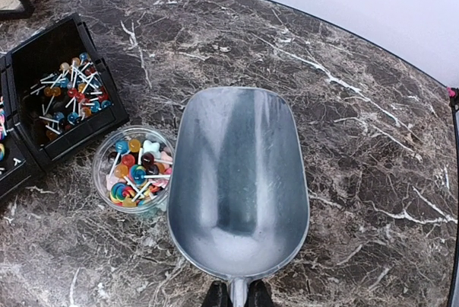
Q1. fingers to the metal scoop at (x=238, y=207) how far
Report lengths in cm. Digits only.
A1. 3.8

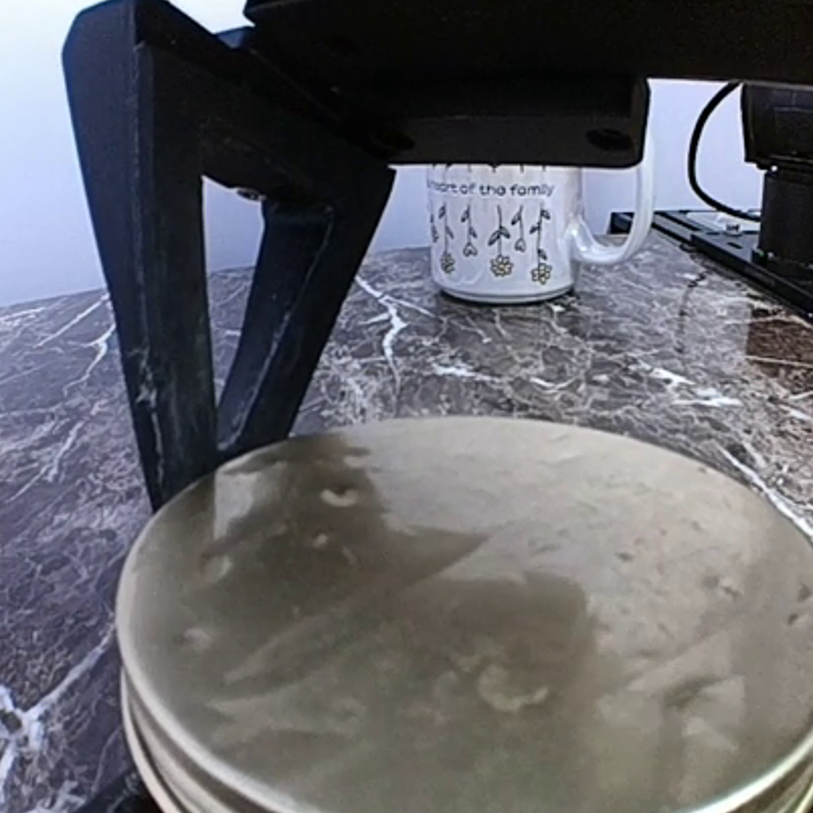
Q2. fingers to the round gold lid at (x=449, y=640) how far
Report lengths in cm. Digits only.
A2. 4.5

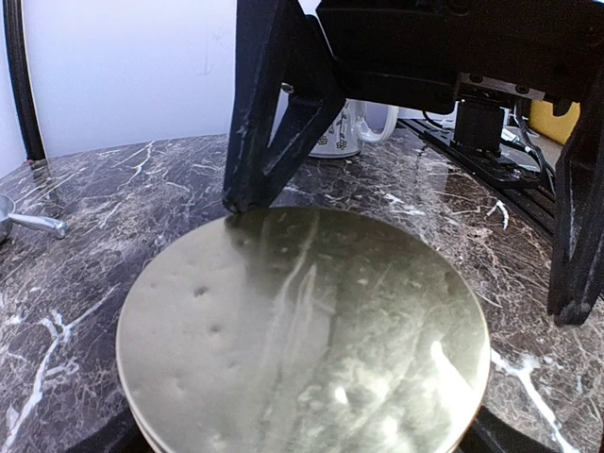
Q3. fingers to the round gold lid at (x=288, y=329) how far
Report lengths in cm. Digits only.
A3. 4.3

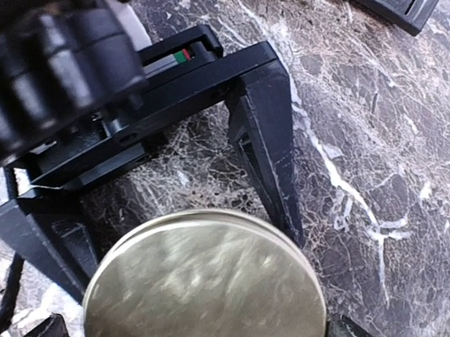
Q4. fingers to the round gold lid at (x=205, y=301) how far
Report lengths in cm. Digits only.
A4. 1.6

